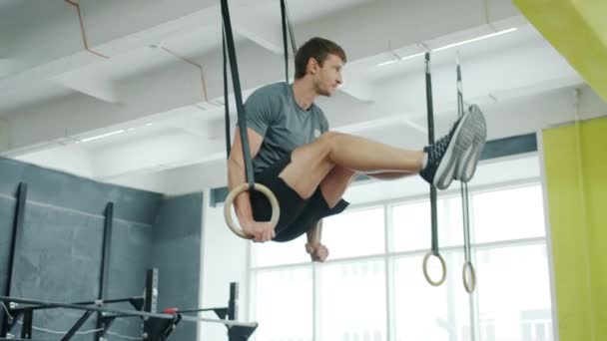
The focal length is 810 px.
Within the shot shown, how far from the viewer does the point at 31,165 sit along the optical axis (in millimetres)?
8180

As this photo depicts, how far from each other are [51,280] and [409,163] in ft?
19.8

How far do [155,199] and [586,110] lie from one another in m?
4.99

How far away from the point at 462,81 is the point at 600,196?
1.50m

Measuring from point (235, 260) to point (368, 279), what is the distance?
68.5 inches

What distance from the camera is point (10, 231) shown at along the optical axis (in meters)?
7.87

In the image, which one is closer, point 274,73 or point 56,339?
point 274,73

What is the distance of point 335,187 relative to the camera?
3.26 metres

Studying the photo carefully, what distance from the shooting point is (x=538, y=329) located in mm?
7320

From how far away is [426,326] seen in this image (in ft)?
26.1

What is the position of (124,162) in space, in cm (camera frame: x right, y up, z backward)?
(-191, 9, -863)

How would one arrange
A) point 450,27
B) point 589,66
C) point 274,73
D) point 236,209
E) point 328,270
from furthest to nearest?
point 328,270
point 274,73
point 450,27
point 589,66
point 236,209

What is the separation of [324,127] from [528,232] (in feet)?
15.2

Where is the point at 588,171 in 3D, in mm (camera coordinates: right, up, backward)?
(2358, -12, -6695)

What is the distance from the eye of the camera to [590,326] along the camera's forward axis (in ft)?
21.1

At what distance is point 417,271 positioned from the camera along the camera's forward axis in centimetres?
821

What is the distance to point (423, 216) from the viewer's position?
27.5 feet

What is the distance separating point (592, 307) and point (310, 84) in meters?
4.18

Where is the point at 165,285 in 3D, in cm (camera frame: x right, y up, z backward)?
(-157, -131, -919)

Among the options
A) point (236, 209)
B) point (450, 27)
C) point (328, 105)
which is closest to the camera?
point (236, 209)

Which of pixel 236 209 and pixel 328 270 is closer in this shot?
pixel 236 209

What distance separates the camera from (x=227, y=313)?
714 centimetres

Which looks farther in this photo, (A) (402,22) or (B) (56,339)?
(B) (56,339)
